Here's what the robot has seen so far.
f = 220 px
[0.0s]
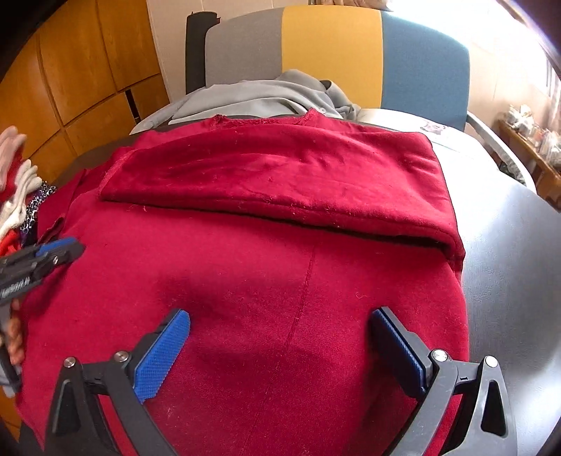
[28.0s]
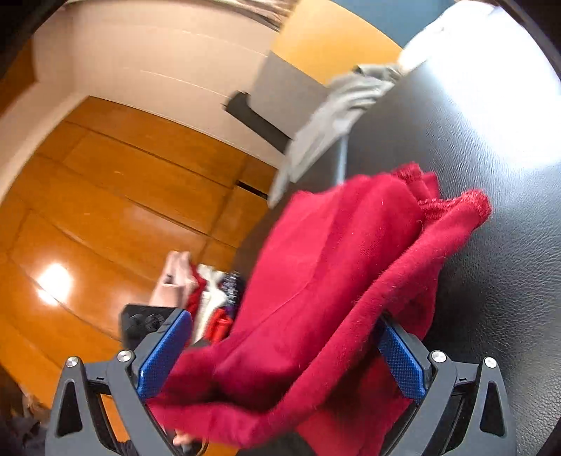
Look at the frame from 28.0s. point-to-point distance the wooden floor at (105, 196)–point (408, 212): 146.2 cm
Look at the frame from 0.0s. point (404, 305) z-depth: 10.2 cm
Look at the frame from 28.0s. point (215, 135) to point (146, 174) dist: 64.4 cm
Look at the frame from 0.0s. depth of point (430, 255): 11.7 cm
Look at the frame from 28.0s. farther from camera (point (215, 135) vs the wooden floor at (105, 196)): point (215, 135)
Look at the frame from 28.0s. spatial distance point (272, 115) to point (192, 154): 69.4 cm
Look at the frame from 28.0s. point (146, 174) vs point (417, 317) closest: point (417, 317)
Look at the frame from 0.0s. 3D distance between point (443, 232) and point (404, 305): 5.3 cm
